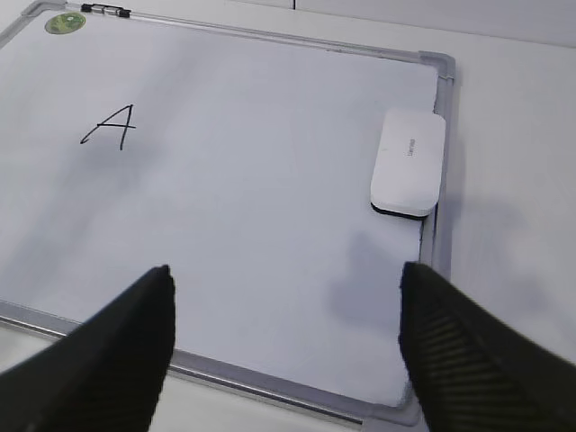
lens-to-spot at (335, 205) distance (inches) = 17.0
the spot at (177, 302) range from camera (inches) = 14.7
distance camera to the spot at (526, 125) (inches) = 19.9
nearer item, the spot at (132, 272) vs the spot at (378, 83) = spot at (132, 272)
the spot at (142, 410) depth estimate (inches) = 3.8
